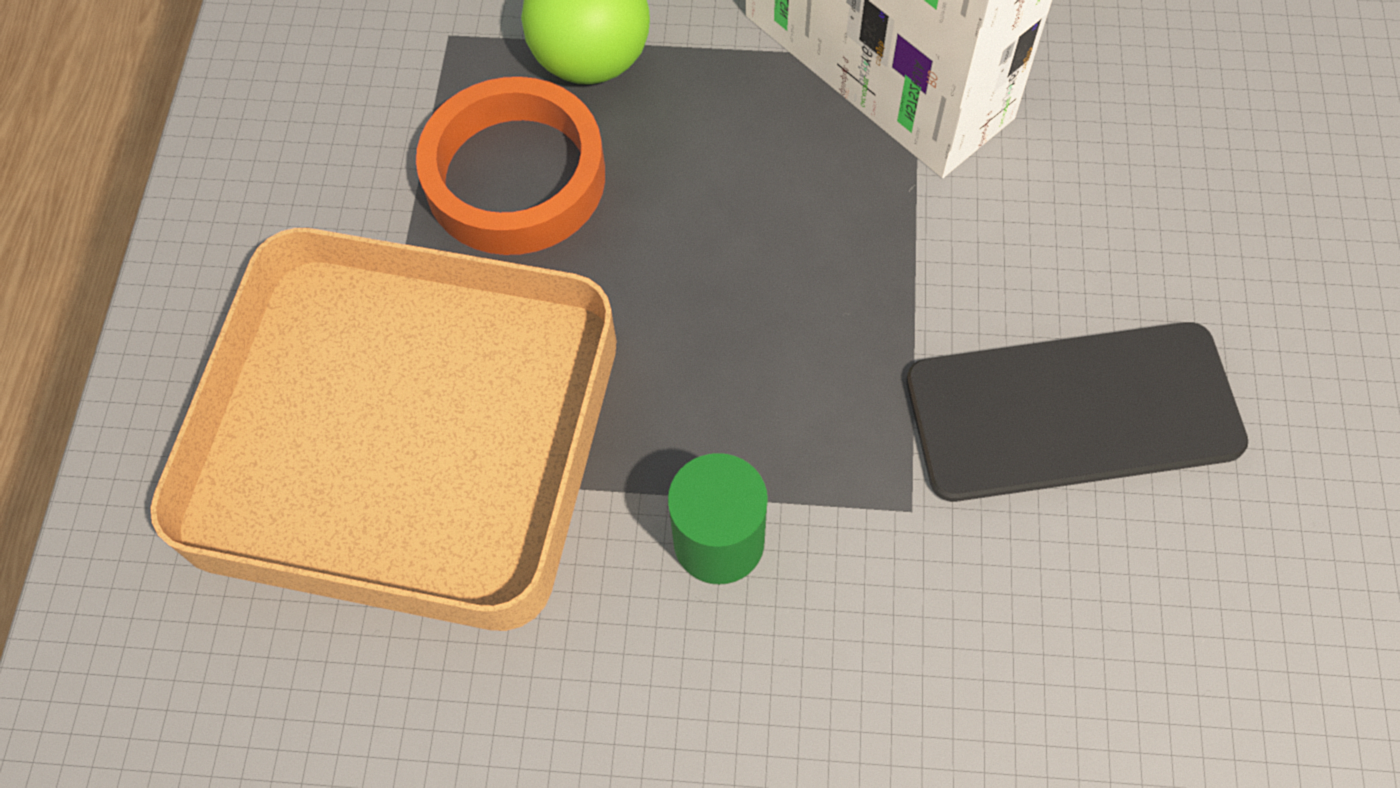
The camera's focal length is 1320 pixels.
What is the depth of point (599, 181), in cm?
69.2
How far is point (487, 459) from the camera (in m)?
0.64
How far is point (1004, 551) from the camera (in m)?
0.61
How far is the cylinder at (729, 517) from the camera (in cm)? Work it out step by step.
Physical span: about 4.1 cm
Edge pixels: (671, 524), (766, 513)
Apparent span = sqrt((766 - 671)^2 + (524 - 513)^2) = 96 px
Depth = focal length * physical span / apparent span = 1320 * 4.1 / 96 = 56.4 cm
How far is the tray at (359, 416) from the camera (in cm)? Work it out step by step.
Physical span: about 18.9 cm
Edge pixels: (199, 384), (585, 463)
Apparent span = sqrt((585 - 199)^2 + (463 - 384)^2) = 394 px
Depth = focal length * physical span / apparent span = 1320 * 18.9 / 394 = 63.3 cm
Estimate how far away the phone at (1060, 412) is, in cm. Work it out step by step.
Physical span: about 15.4 cm
Edge pixels: (918, 433), (1230, 388)
Apparent span = sqrt((1230 - 918)^2 + (433 - 388)^2) = 315 px
Depth = focal length * physical span / apparent span = 1320 * 15.4 / 315 = 64.5 cm
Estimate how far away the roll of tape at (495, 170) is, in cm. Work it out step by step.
Physical span: about 9.5 cm
Edge pixels: (425, 194), (599, 136)
Apparent span = sqrt((599 - 425)^2 + (194 - 136)^2) = 183 px
Depth = focal length * physical span / apparent span = 1320 * 9.5 / 183 = 68.5 cm
